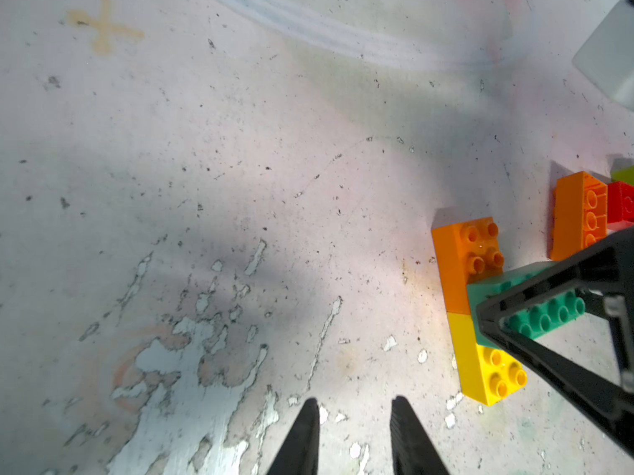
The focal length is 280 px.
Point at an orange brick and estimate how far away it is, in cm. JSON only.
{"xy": [580, 194], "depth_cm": 20.4}
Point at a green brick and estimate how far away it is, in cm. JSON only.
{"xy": [546, 315], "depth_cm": 13.7}
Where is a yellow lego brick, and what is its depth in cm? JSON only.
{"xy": [491, 373], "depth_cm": 15.5}
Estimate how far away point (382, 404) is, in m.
0.15
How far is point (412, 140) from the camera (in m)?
0.17
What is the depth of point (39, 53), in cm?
10.7
